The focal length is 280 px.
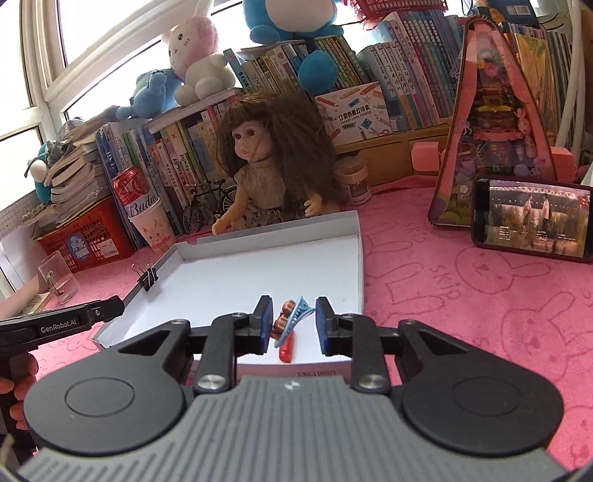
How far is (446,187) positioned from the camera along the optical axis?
11.37 inches

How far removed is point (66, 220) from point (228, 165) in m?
0.479

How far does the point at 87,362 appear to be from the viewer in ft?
0.171

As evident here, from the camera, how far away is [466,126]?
9.35 inches

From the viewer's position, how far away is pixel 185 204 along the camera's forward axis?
56.6cm

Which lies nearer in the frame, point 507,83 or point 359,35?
point 507,83

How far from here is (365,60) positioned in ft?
1.416

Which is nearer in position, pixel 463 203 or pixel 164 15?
pixel 463 203

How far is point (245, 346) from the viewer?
93mm

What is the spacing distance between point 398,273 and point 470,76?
225mm

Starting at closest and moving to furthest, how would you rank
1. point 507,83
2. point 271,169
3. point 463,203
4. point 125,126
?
point 507,83, point 463,203, point 271,169, point 125,126

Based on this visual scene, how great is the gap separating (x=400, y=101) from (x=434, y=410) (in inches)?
19.56

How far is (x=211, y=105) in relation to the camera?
471 millimetres

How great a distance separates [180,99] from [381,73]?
0.406m

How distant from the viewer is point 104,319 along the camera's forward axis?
197 millimetres

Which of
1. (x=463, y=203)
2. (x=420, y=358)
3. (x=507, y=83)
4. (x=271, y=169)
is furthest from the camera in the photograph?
(x=271, y=169)

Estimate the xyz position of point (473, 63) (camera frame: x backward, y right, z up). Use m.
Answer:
(-0.193, 0.182, 0.175)

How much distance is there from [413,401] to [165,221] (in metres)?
0.556

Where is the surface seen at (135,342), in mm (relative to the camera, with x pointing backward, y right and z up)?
(-72, -49, -33)

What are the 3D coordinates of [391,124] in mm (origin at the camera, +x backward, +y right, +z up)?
(-439, 173, 197)

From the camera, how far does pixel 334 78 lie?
0.428 metres

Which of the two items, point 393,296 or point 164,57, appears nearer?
point 393,296

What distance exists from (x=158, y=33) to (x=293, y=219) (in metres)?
0.640
